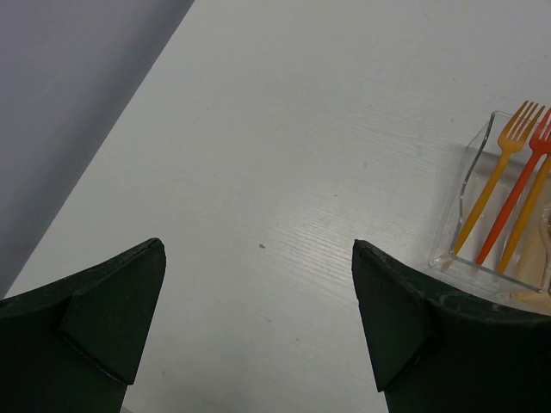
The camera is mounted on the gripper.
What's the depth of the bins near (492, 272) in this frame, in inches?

approx. 11.5 inches

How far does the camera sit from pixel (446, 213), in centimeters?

approx. 36.5 centimeters

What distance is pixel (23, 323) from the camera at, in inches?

approx. 2.6 inches

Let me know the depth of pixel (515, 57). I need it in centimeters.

approx. 41.5 centimeters

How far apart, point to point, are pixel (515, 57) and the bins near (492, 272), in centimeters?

approx. 29.4 centimeters

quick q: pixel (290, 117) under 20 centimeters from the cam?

no

